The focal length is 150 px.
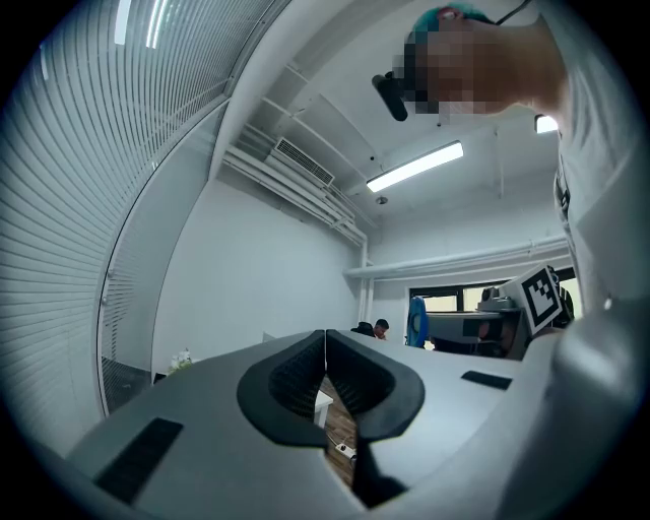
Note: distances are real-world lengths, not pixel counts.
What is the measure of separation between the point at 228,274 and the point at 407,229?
9.834 feet

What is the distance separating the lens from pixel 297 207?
2.52 meters

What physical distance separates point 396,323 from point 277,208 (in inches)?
108.61

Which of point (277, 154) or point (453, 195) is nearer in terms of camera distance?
point (277, 154)

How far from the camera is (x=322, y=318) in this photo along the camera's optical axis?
97.52 inches

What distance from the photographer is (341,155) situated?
1.64 meters

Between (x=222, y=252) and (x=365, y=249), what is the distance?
2.32 metres

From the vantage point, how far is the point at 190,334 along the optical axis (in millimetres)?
1206

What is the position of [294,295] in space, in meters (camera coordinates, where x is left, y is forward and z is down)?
(0.450, 2.198, 0.539)

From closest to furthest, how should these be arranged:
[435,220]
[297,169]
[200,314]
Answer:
[200,314]
[297,169]
[435,220]

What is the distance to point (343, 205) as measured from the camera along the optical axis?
101.60 inches

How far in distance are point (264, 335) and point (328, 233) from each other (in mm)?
2074

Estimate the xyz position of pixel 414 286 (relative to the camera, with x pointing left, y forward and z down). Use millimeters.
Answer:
(-1650, 2546, 521)

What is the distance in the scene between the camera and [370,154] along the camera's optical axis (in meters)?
1.92

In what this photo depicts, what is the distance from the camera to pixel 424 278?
2486mm

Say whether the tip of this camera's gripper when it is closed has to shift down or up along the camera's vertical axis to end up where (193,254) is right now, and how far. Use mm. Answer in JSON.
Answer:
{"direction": "up", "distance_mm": 98}

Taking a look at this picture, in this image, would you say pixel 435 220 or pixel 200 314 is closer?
pixel 200 314

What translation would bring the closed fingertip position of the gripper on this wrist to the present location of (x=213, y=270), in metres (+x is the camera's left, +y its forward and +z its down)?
(1.265, 1.410, 0.085)

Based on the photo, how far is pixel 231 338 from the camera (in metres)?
1.51

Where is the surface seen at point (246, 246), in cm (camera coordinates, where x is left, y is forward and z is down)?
(100.4, 184.1, -15.7)

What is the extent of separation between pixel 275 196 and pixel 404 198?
2.22m

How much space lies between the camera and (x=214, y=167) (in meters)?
1.31

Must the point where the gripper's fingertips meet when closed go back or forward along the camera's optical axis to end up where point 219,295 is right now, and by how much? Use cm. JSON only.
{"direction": "forward", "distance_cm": 141.3}

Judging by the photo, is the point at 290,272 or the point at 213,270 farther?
the point at 290,272

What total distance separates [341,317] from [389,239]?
69.90 inches

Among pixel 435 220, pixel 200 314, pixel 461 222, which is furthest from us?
pixel 435 220

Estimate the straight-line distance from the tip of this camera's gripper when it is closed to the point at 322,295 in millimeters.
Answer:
2520
